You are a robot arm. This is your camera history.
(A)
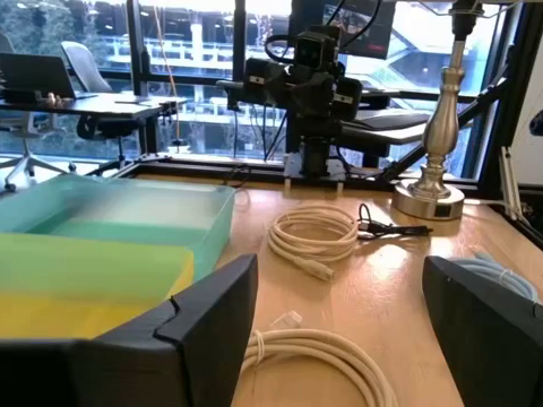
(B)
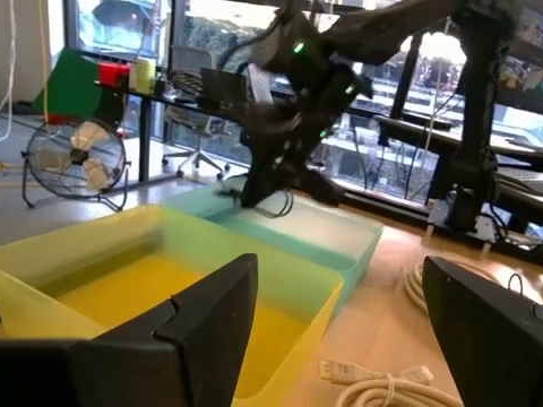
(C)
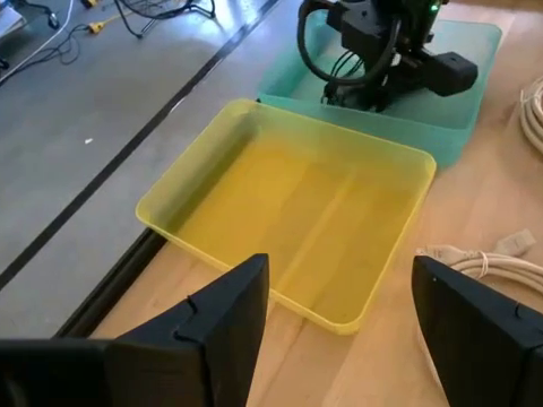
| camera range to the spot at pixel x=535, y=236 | 33.6 centimetres |
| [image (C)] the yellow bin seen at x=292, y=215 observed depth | 41.7 centimetres |
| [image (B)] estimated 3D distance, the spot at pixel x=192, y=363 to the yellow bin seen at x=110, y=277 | 38.9 centimetres |
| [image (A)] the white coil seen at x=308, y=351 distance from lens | 31.4 centimetres |
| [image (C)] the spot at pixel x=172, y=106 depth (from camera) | 197.3 centimetres |
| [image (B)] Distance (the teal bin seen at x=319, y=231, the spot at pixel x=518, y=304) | 55.0 centimetres |
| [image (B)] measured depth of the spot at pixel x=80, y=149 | 252.5 centimetres |
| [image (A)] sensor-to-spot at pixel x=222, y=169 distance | 81.8 centimetres |
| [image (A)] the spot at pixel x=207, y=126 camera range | 338.1 centimetres |
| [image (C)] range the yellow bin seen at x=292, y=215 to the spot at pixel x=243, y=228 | 5.8 centimetres |
